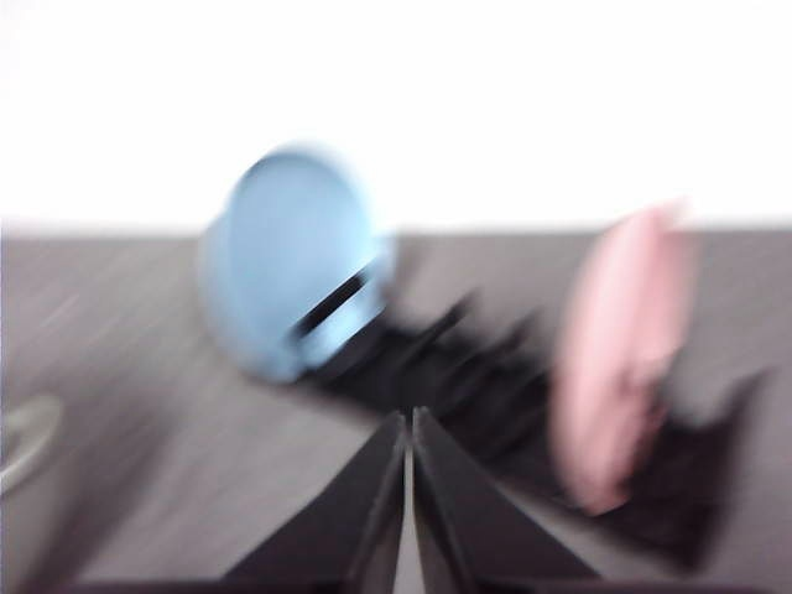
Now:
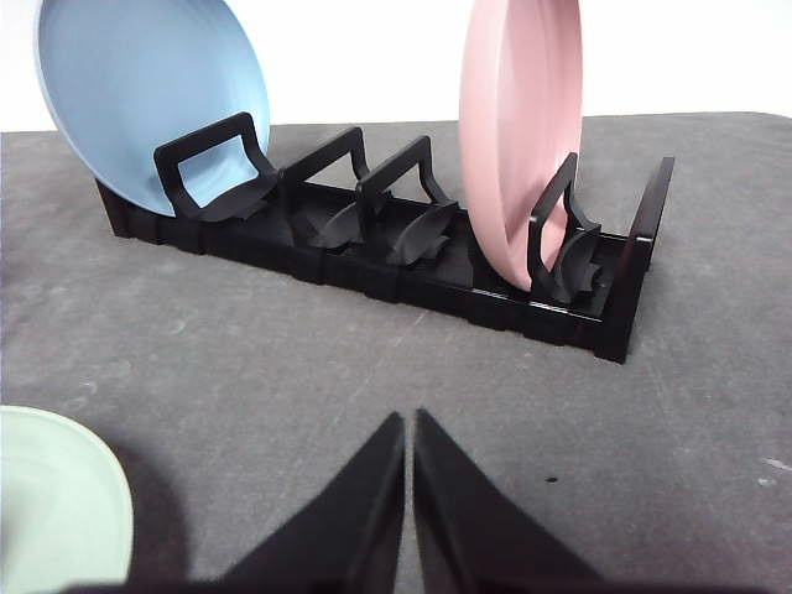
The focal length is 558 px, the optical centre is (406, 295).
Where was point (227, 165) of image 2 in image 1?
[346, 312]
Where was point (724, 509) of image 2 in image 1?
out of view
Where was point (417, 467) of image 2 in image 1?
on the gripper
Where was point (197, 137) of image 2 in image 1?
[324, 310]
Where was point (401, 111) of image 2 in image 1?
[493, 225]
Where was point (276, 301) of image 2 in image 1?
hidden
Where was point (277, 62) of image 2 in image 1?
[382, 184]
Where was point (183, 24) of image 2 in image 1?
[314, 205]
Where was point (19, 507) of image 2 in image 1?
out of view
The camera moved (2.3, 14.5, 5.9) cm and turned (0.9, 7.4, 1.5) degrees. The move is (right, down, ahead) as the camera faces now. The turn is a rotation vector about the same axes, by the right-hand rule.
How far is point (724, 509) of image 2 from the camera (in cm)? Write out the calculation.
Same point in image 1: out of view, so can't triangulate
Estimated depth ~ 23.7 cm
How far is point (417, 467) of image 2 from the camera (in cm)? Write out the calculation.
Same point in image 1: it moves with the camera, so can't triangulate
Estimated depth ~ 10.1 cm
